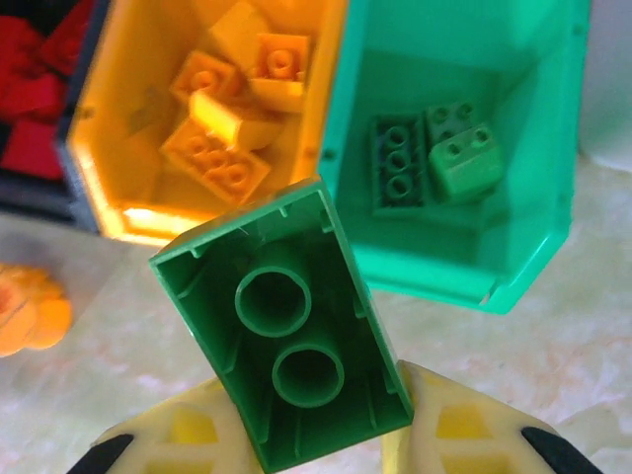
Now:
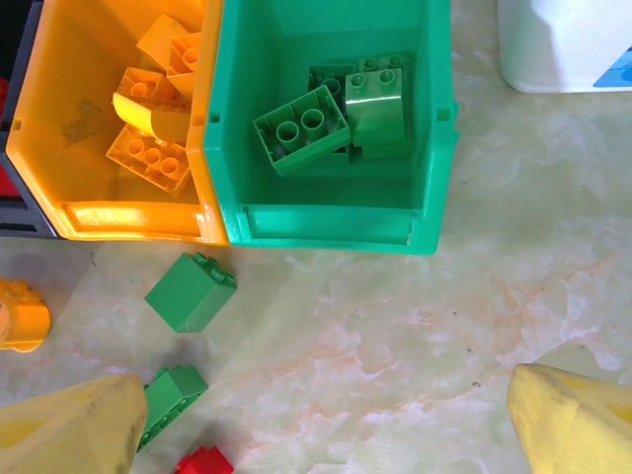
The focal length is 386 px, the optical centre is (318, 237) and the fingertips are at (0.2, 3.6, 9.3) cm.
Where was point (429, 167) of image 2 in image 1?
[536, 246]
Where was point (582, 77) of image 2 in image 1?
out of view
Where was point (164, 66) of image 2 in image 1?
[240, 62]
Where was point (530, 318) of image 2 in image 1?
[568, 379]
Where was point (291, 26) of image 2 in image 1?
[382, 41]
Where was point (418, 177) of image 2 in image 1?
[491, 234]
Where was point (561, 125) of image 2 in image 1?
[620, 201]
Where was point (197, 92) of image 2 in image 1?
[311, 120]
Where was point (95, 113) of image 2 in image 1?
[155, 100]
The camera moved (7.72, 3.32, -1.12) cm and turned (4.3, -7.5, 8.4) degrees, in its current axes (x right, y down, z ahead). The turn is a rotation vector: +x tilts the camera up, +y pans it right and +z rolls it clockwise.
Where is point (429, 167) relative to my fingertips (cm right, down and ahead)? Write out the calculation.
Match in image 1: (536, 246)
Lens distortion: small
Without the rotation = (536, 246) rotated by (-4.3, 7.5, -8.4) degrees = (610, 238)
Parallax in x = 610 − 429 = 181 px
Pixels from centre = 610 − 318 = 292 px
Depth = (focal length × move right − pixels from centre × move ahead) / parallax = (386 × 7.72 − 292 × (-1.12)) / 181 = (2979.92 − (-327.04)) / 181 = 3306.96 / 181 = 18.3 cm
Right of the camera = (x − centre x) × depth / focal length = (429 − 318) × 18.3 / 386 = 5.3 cm
Down from the camera = (y − centre y) × depth / focal length = (167 − 237) × 18.3 / 386 = -3.3 cm
Offset = (right, down, depth) − fingertips = (5.3, -3.3, 18.3) − (0.2, 3.6, 9.3) = (5.1, -6.9, 9.0) cm
If I closed now, would that point be between the fingertips? no
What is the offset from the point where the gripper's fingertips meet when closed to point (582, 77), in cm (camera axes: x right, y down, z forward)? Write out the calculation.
Match in image 1: out of view, so can't triangulate
Depth ≈ 22.0 cm
Right of the camera ≈ 15.2 cm
Down from the camera ≈ -9.3 cm
Offset = (right, down, depth) − fingertips = (15.2, -9.3, 22.0) − (0.2, 3.6, 9.3) = (15.0, -12.9, 12.7) cm
If I closed now, would that point be between the fingertips? no
